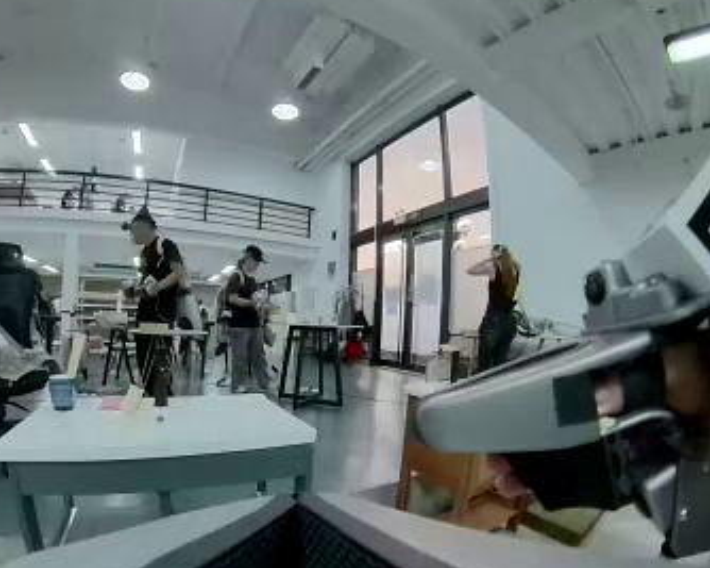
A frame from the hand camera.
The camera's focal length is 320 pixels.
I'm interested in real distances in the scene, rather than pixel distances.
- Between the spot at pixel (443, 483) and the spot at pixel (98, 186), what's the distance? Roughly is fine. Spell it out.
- Twenty-four feet.
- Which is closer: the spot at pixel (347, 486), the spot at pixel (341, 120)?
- The spot at pixel (347, 486).
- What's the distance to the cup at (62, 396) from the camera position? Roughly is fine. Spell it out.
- Two feet.
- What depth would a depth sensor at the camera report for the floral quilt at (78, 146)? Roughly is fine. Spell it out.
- No floral quilt in this image.
